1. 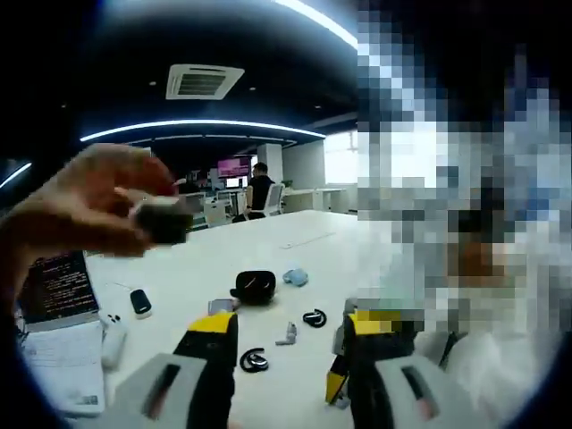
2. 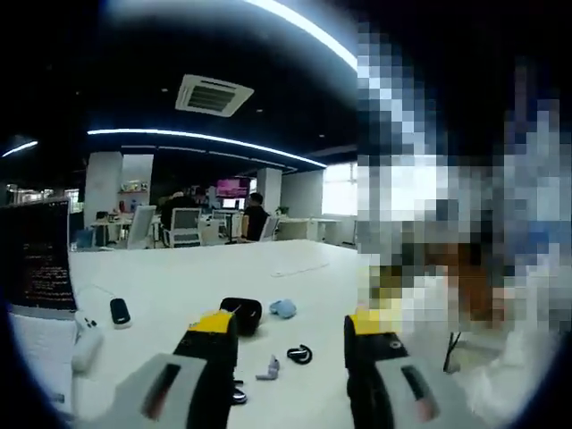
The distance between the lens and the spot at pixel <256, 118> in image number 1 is 150.7 inches.
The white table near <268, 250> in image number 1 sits 27.2 inches from the camera.
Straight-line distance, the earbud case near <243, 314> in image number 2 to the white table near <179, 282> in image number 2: 12.9 inches.
